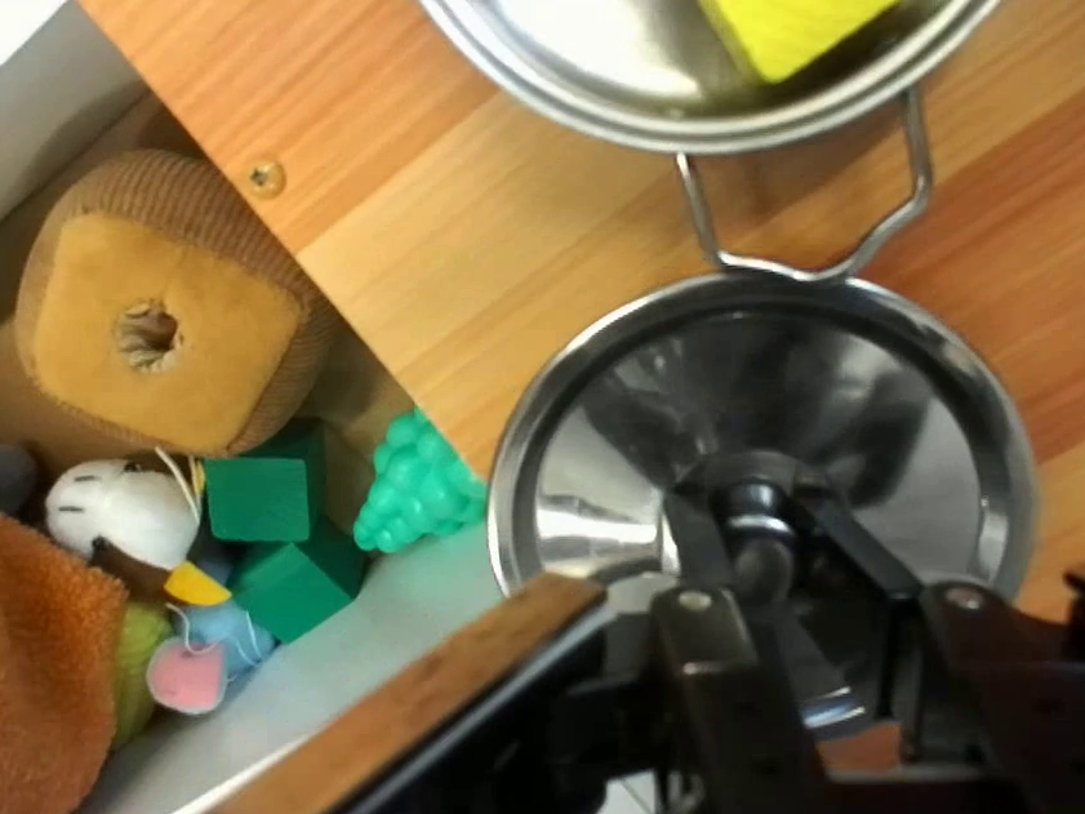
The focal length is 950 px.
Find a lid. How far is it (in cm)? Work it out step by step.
Pixel: (769, 356)
Edges: (500, 448), (1022, 428)
Apparent span = √((1022 - 500)² + (448 - 428)²) = 522 px
Actual span ≈ 9.7 cm
Distance from the camera = focal length · actual span / apparent span = 950 · 9.7 / 522 = 17.7 cm
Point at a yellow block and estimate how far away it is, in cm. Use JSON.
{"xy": [757, 36], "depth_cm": 14.5}
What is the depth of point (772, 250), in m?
0.180
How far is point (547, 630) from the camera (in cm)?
11.7
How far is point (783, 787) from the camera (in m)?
0.083
